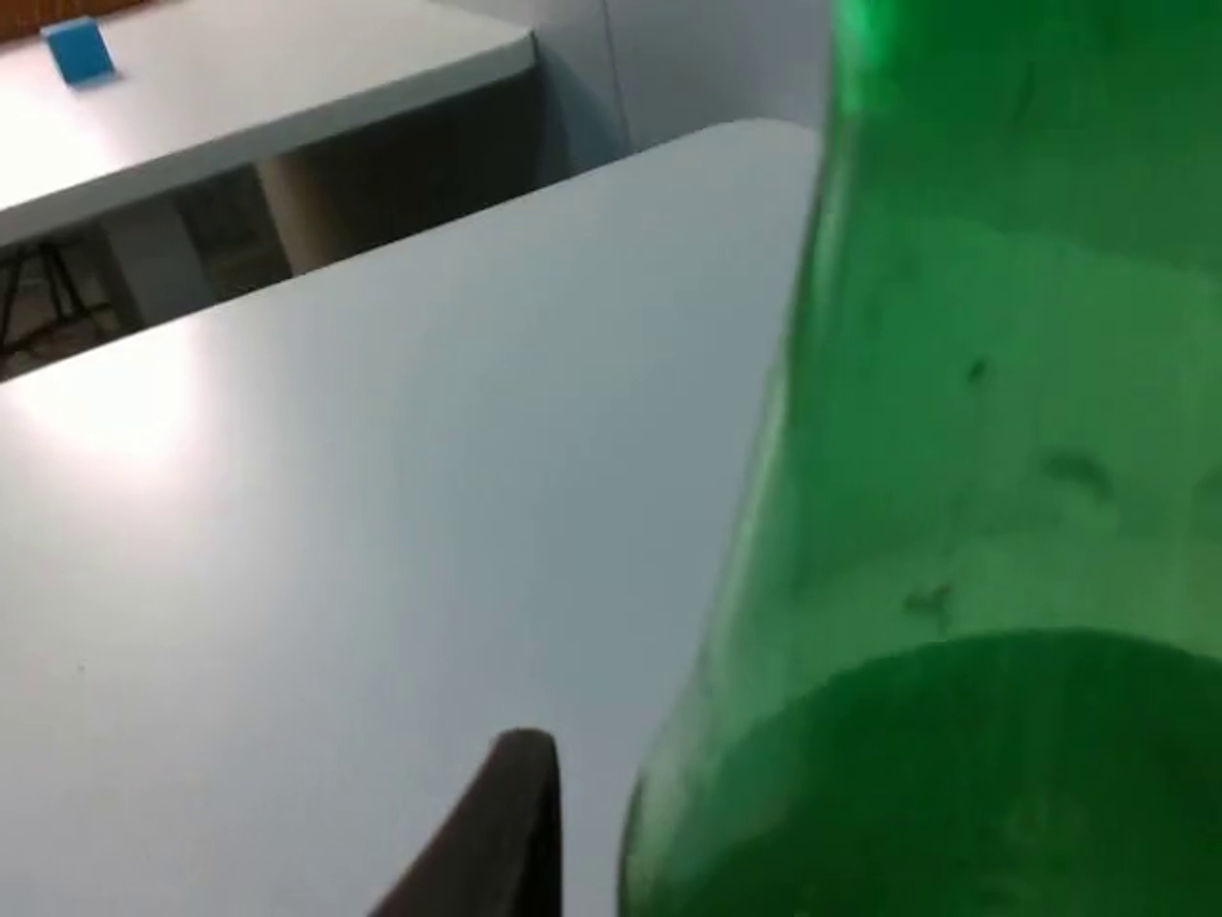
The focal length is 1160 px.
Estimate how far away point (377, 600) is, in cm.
38.8
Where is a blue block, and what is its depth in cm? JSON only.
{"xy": [79, 46], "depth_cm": 118.2}
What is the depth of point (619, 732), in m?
0.32
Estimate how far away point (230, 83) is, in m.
1.03
